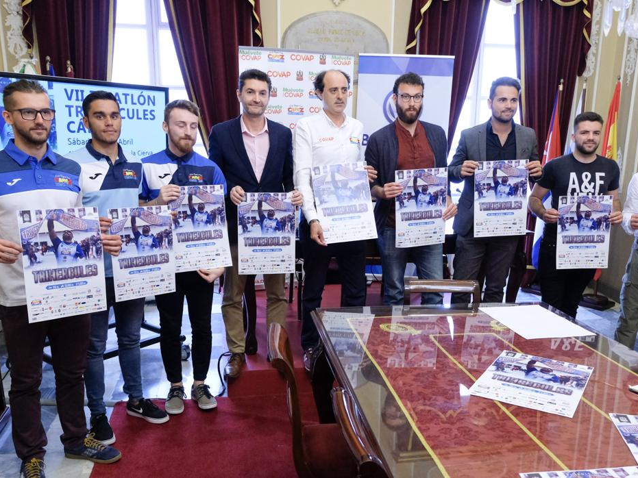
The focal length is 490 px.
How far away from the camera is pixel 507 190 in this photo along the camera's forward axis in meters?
2.78

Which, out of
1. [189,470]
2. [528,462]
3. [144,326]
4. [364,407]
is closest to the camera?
[528,462]

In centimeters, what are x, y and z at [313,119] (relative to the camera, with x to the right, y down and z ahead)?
(-3, -66, 273)

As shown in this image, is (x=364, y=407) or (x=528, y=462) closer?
(x=528, y=462)

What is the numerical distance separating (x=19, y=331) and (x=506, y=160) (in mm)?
2518

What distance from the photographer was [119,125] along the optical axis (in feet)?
7.27

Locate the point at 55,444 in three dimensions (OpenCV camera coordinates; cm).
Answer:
(-128, 100, 247)

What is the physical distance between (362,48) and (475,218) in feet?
9.30

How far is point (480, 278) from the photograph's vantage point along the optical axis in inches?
128

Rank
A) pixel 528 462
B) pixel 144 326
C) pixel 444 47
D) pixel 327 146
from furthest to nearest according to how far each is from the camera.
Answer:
pixel 444 47
pixel 144 326
pixel 327 146
pixel 528 462

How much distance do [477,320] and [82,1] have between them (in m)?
4.47

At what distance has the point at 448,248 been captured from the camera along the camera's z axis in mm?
3789

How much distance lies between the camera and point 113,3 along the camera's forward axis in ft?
15.2

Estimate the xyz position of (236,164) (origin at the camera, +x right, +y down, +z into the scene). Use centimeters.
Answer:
(-44, -39, 264)

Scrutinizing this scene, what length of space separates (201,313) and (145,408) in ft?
1.89

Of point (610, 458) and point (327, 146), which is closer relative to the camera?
point (610, 458)

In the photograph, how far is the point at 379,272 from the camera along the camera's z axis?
5423 millimetres

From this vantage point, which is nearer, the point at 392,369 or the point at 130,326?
the point at 392,369

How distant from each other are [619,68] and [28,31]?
222 inches

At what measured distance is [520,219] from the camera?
283cm

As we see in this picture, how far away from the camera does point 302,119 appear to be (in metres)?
2.73

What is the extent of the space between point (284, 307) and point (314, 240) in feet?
1.57

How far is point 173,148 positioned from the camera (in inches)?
94.2
